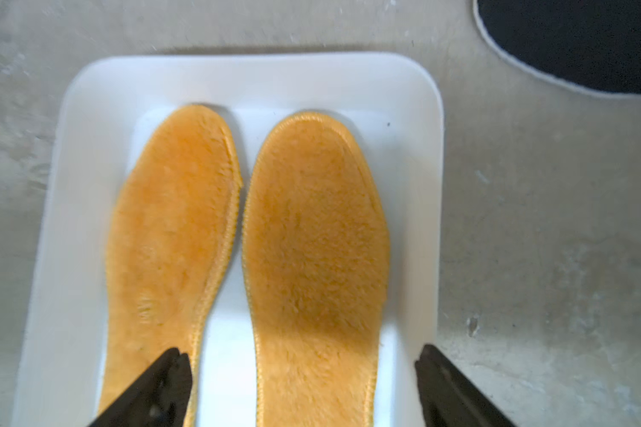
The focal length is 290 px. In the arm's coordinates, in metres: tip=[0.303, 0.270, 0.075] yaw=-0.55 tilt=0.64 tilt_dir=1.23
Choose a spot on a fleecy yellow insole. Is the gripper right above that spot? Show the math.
Fleecy yellow insole: at (315, 231)
Where the gripper would land: (315, 323)
Error right in the picture ≈ 0.000 m
Error up in the picture ≈ 0.044 m
Picture right, in the arm's axes = (cos(yaw), sin(yaw)) = (cos(-0.55), sin(-0.55)) = (0.853, -0.523)
Picture up, in the arm's axes = (-sin(yaw), cos(yaw)) = (0.523, 0.853)
Move = error right · picture right + error up · picture up = 0.000 · (0.853, -0.523) + 0.044 · (0.523, 0.853) = (0.023, 0.038) m
New position = tip + move = (0.303, 0.270) + (0.023, 0.038) = (0.326, 0.308) m
Distance to move = √(0.023² + 0.038²) = 0.044 m
Lined up (within 0.02 m)? 0.044 ≥ 0.02, so no
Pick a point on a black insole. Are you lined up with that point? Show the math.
Black insole: at (597, 12)
Where the gripper would land: (315, 323)
Error right in the picture ≈ 0.148 m
Error up in the picture ≈ 0.149 m
Picture right, in the arm's axes = (cos(yaw), sin(yaw)) = (cos(-0.55), sin(-0.55)) = (0.853, -0.523)
Picture up, in the arm's axes = (-sin(yaw), cos(yaw)) = (0.523, 0.853)
Move = error right · picture right + error up · picture up = 0.148 · (0.853, -0.523) + 0.149 · (0.523, 0.853) = (0.204, 0.050) m
New position = tip + move = (0.303, 0.270) + (0.204, 0.050) = (0.507, 0.320) m
Distance to move = √(0.204² + 0.050²) = 0.210 m
Lined up (within 0.02 m)? 0.210 ≥ 0.02, so no
